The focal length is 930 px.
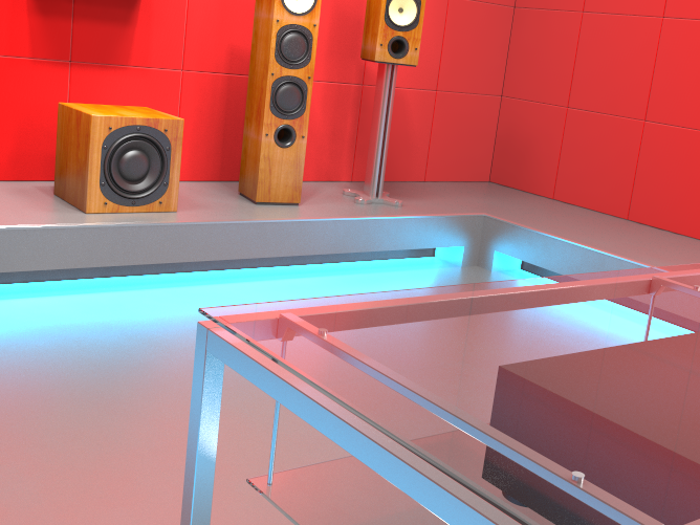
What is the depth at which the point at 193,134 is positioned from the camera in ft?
13.8

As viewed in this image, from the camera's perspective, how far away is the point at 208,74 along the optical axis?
4.18 metres

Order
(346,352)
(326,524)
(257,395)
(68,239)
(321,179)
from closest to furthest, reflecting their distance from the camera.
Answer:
(346,352) < (326,524) < (257,395) < (68,239) < (321,179)

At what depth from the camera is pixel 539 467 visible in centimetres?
71

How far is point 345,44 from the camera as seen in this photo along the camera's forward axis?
15.0 feet

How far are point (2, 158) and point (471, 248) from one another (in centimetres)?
207

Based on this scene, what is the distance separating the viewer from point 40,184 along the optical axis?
3.80 metres

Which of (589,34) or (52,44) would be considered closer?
(52,44)

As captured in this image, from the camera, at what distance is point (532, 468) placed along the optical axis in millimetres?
709

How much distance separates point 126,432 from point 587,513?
1777mm

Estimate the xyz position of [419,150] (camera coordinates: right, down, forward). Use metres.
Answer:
(0.38, -0.61, 5.03)

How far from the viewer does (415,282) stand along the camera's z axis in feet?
13.0

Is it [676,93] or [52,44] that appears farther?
[676,93]

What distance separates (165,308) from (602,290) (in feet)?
7.16

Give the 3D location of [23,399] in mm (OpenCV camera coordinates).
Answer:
(-823, 346, 2381)

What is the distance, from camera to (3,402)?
2.35 metres

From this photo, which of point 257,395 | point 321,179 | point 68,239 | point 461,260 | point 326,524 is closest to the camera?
point 326,524

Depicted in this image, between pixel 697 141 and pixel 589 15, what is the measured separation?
0.93 meters

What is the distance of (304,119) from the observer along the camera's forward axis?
12.8 ft

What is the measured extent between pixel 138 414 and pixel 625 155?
3.09 meters

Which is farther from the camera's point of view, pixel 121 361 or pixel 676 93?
pixel 676 93

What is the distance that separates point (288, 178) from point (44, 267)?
1161 mm

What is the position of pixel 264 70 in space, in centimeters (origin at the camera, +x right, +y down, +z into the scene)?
(-35, -79, 381)
